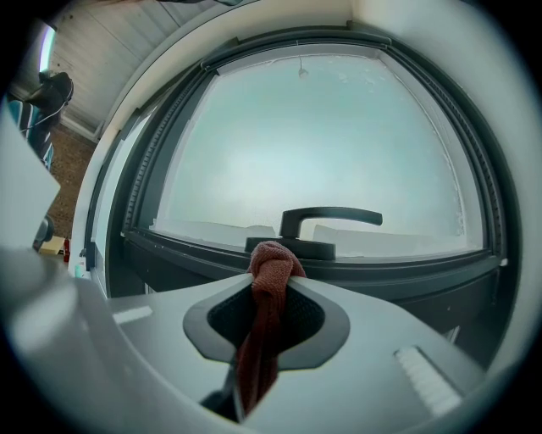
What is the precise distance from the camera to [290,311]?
0.079 metres

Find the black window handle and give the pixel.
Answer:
[331, 213]

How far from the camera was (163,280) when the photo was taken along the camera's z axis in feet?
0.531

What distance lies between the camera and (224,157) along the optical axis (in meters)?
0.266

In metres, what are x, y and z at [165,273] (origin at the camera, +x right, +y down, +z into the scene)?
(-0.172, 0.097, 0.162)

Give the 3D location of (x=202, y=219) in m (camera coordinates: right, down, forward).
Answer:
(-0.141, 0.013, 0.245)

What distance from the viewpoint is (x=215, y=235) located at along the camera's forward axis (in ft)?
0.745

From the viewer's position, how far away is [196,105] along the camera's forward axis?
37.2 centimetres

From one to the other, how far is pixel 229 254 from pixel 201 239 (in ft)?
0.389

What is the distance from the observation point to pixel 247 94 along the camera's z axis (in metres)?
0.310

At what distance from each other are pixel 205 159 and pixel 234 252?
9.90 inches

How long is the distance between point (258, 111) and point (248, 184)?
0.688 feet

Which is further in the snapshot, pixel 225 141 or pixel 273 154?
pixel 225 141

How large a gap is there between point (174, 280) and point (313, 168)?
0.947ft

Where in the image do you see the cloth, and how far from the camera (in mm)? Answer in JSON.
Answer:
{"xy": [268, 269], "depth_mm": 90}

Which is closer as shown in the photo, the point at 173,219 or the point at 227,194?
the point at 227,194

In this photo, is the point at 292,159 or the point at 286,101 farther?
the point at 286,101

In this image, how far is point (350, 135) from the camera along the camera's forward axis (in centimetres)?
20.1

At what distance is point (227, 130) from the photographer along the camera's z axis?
28.8 centimetres
